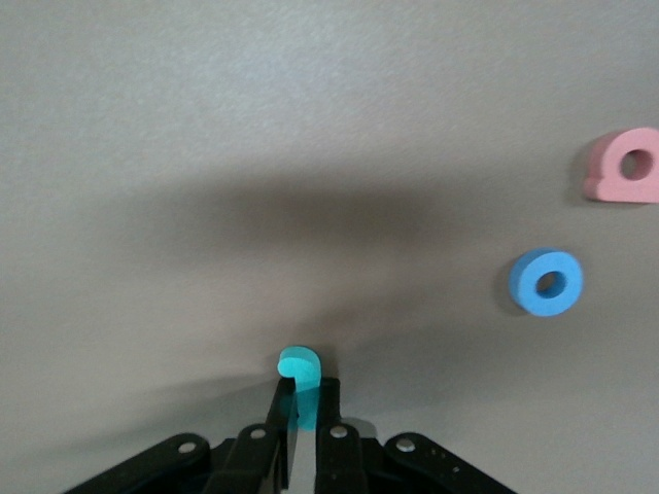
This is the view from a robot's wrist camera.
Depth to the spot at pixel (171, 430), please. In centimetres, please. It's 16 centimetres away.
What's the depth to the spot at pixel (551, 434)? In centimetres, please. 17 centimetres, roughly.
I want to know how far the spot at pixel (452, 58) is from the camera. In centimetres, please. Close to 13 centimetres.
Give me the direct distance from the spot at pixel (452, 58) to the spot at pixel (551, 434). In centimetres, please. I get 16 centimetres.
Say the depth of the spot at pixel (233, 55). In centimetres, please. I'd estimate 12 centimetres.
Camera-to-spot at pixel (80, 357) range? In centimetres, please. Maybe 15 centimetres.
